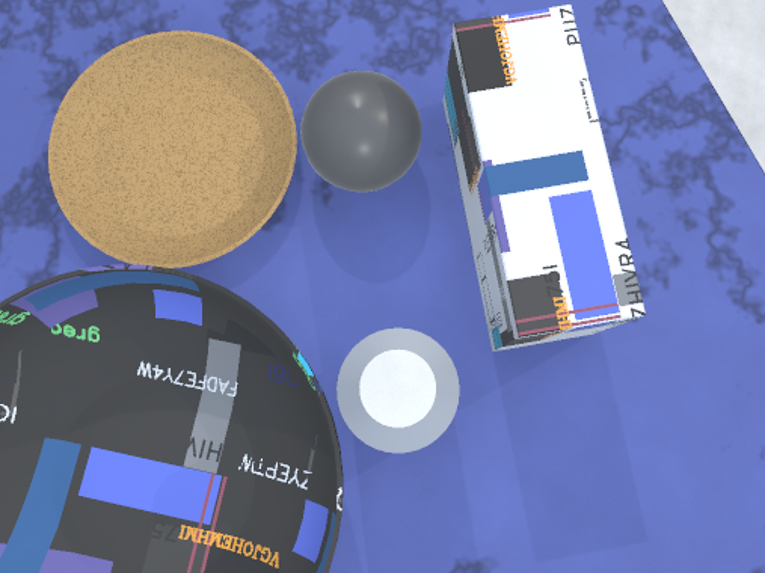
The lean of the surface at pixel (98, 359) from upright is 59 deg.
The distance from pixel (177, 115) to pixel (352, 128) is 12.4 cm.
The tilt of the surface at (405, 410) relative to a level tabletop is 0 deg.
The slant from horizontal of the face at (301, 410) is 46 deg.
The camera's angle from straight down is 8 deg.
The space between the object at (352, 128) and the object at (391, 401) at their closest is 7.8 cm.
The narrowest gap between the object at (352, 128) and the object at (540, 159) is 1.8 cm.
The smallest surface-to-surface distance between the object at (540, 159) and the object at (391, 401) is 2.8 cm.
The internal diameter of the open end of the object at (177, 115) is 13.2 cm.
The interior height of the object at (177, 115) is 1.4 cm.
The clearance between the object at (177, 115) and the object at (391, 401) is 8.7 cm.
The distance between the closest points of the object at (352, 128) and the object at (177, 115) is 0.7 cm.
